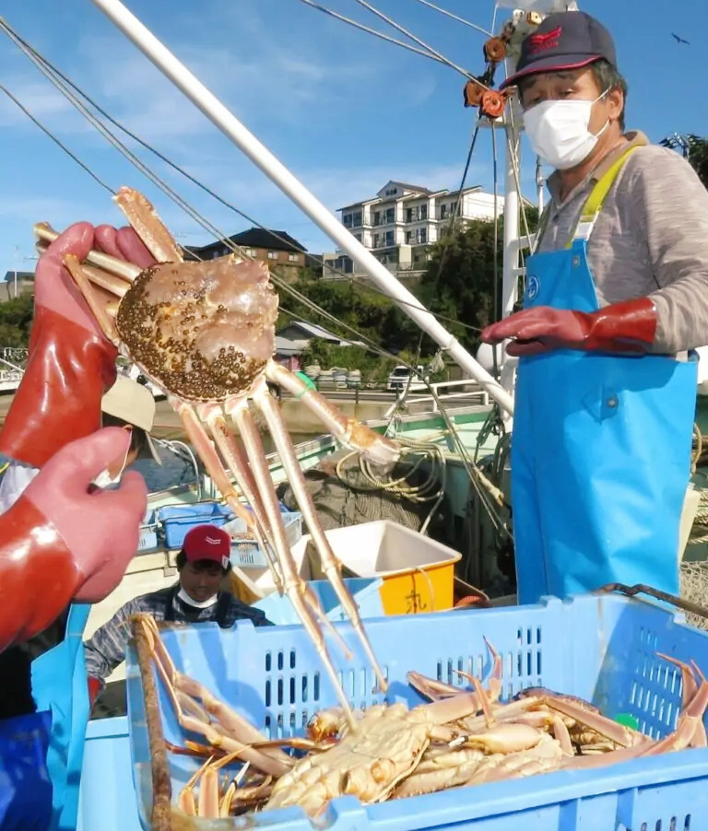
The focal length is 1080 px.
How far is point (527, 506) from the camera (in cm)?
193.3
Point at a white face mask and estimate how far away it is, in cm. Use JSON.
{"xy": [562, 131], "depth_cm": 185.5}
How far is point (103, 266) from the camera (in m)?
1.531
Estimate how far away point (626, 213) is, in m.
1.773
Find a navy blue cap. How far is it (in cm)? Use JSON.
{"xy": [563, 45], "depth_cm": 182.7}
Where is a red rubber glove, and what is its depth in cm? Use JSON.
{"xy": [579, 329], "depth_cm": 167.5}
